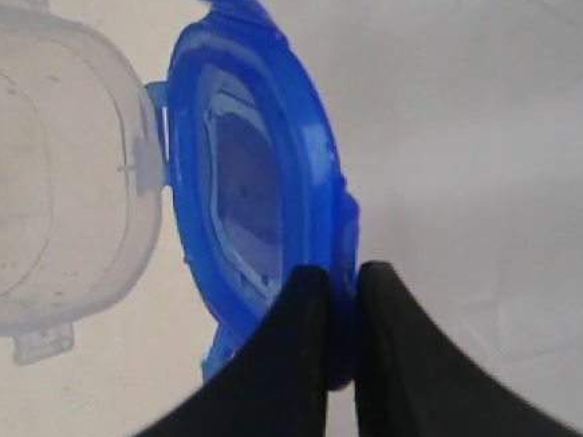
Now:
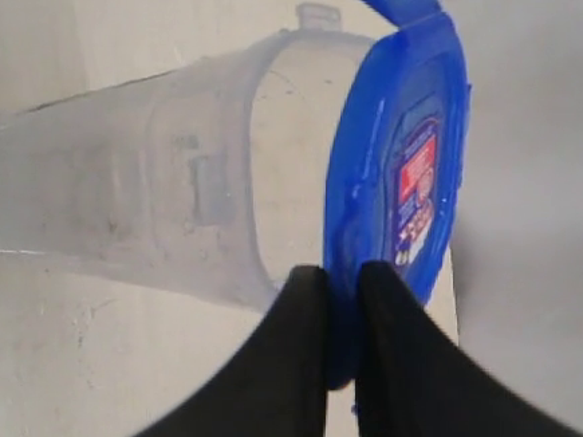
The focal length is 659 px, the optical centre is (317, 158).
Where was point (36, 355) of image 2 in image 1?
out of view
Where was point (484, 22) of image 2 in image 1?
[281, 13]
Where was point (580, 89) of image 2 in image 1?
[374, 74]
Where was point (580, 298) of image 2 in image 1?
hidden
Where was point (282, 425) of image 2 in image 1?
on the gripper
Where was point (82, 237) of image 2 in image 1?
out of view
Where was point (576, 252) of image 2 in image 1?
[384, 232]
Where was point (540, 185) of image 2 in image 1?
[347, 171]
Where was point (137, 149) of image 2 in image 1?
out of view
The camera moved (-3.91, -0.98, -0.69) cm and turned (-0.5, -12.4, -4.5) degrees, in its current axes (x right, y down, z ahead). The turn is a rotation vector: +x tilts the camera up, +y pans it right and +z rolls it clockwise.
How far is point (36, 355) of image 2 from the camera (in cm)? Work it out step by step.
In image 1: out of view, so can't triangulate
Depth by eye: about 28.7 cm
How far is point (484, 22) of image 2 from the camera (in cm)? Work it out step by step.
In image 1: (281, 13)
Lens distortion: small
Without the rotation = (281, 13) rotated by (0.5, 12.4, 4.5) degrees = (437, 8)
Disparity in x = 437 - 484 = -47 px
Pixels from centre = 437 - 317 = 120 px
Depth = (focal length * move right - pixels from centre * move ahead) / disparity = (659 * (-3.91) - 120 * (-0.69)) / (-47) = (-2576.69 - (-82.8)) / (-47) = -2493.89 / (-47) = 53.1 cm
